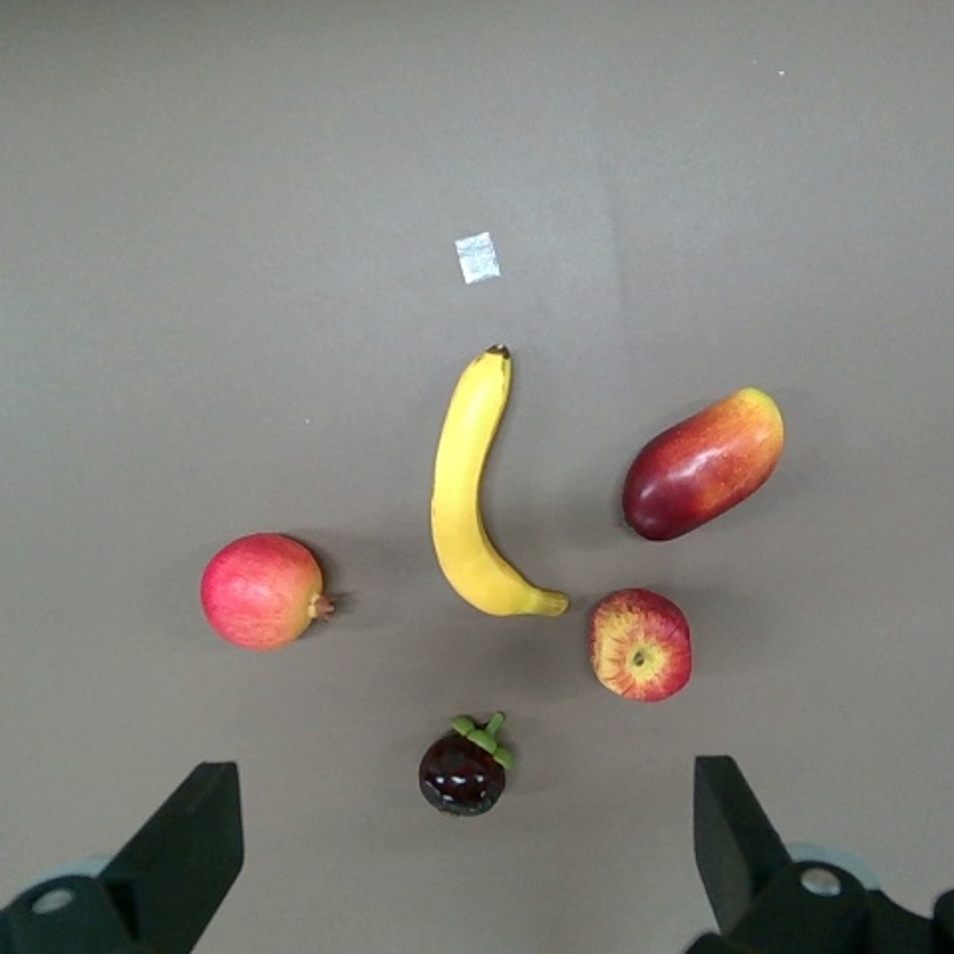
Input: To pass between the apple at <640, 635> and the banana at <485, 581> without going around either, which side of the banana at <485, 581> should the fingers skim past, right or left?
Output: right
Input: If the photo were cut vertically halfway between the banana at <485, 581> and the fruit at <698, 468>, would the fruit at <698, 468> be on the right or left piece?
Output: right
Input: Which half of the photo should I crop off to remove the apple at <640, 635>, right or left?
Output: right
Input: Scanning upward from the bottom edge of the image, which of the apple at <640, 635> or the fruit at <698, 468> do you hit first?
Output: the apple
